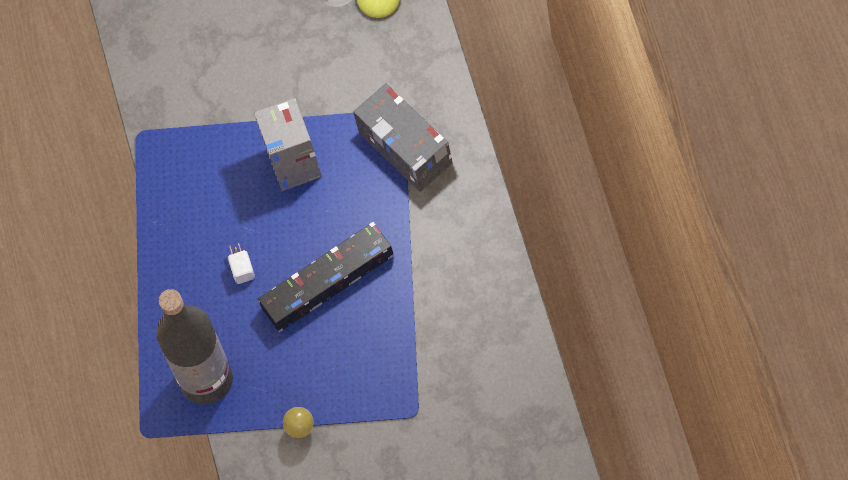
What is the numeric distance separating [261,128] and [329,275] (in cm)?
22.6

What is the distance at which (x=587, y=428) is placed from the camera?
540.5cm

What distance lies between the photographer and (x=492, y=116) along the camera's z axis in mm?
5636

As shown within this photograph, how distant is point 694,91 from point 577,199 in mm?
276

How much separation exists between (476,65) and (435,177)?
3.172 feet

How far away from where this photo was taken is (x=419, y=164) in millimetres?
4666

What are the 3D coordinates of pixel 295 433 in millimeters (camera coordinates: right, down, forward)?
(-176, 265, 4577)

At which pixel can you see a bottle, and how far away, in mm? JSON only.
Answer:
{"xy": [193, 350], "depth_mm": 4462}

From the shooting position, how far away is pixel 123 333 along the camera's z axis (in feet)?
18.203

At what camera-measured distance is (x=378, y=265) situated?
4691 mm

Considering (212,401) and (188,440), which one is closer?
(212,401)

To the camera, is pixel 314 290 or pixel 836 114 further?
pixel 836 114

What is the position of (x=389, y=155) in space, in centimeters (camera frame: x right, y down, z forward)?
(-4.9, -12.0, 472.1)

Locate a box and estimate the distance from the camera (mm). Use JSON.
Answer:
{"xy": [288, 144], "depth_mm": 4638}

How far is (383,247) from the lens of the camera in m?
4.664

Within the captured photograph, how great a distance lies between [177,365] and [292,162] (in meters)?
0.362

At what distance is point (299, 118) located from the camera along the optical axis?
465.2cm

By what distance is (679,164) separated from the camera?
13.794ft
